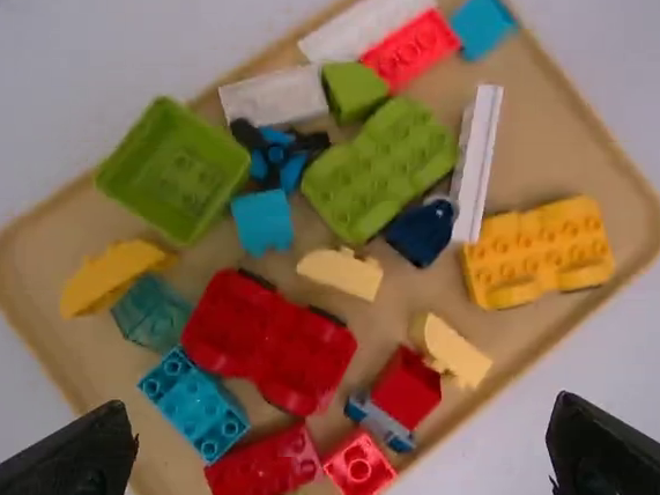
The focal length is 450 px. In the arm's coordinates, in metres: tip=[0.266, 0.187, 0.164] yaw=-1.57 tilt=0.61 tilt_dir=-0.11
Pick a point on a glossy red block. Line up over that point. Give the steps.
Glossy red block: at (414, 47)
Going straight down, the gripper lands at: (317, 360)
Gap right in the picture ≈ 0.064 m
Gap up in the picture ≈ 0.202 m
Picture right, in the arm's axes = (cos(yaw), sin(yaw)) = (cos(-1.57), sin(-1.57)) = (0.001, -1.000)
Picture up, in the arm's axes = (-sin(yaw), cos(yaw)) = (1.000, 0.001)
Move = gap right * picture right + gap up * picture up = 0.064 * (0.001, -1.000) + 0.202 * (1.000, 0.001) = (0.202, -0.064) m
Target = tip + move = (0.266, 0.187) + (0.202, -0.064) = (0.468, 0.123) m
Distance to move = sqrt(0.202^2 + (-0.064)^2) = 0.212 m
Lined up to begin with (within 0.02 m)? 0.212 >= 0.02, so no
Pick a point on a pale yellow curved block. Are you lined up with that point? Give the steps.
Pale yellow curved block: at (336, 270)
Going straight down, the gripper lands at: (317, 360)
Gap right in the picture ≈ 0.011 m
Gap up in the picture ≈ 0.052 m
Picture right, in the arm's axes = (cos(yaw), sin(yaw)) = (cos(-1.57), sin(-1.57)) = (0.001, -1.000)
Picture up, in the arm's axes = (-sin(yaw), cos(yaw)) = (1.000, 0.001)
Move = gap right * picture right + gap up * picture up = 0.011 * (0.001, -1.000) + 0.052 * (1.000, 0.001) = (0.052, -0.011) m
Target = tip + move = (0.266, 0.187) + (0.052, -0.011) = (0.318, 0.176) m
Distance to move = sqrt(0.052^2 + (-0.011)^2) = 0.053 m
Lined up (within 0.02 m)? 0.053 >= 0.02, so no
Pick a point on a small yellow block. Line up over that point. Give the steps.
Small yellow block: at (103, 279)
Going straight down, the gripper lands at: (317, 360)
Gap right in the picture ≈ -0.121 m
Gap up in the picture ≈ 0.046 m
Picture right, in the arm's axes = (cos(yaw), sin(yaw)) = (cos(-1.57), sin(-1.57)) = (0.001, -1.000)
Picture up, in the arm's axes = (-sin(yaw), cos(yaw)) = (1.000, 0.001)
Move = gap right * picture right + gap up * picture up = -0.121 * (0.001, -1.000) + 0.046 * (1.000, 0.001) = (0.046, 0.121) m
Target = tip + move = (0.266, 0.187) + (0.046, 0.121) = (0.312, 0.308) m
Distance to move = sqrt(0.046^2 + 0.121^2) = 0.129 m
Lined up to begin with (within 0.02 m)? 0.129 >= 0.02, so no
